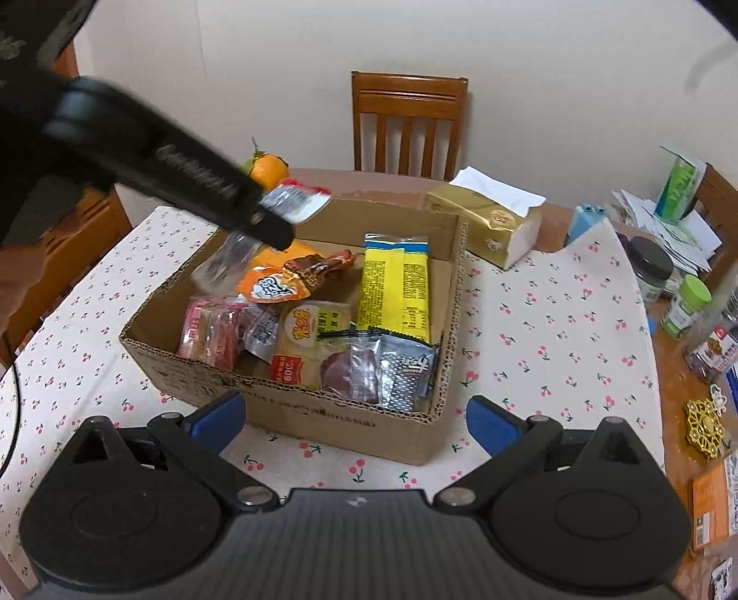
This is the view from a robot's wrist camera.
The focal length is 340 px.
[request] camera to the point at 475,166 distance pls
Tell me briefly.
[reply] The z-distance from the camera to the point at 475,166 is 1128mm.
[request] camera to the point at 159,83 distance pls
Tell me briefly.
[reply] The z-distance from the camera to the point at 159,83 is 1115mm.
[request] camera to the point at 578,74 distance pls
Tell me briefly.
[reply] The z-distance from the camera to the point at 578,74 is 743mm.
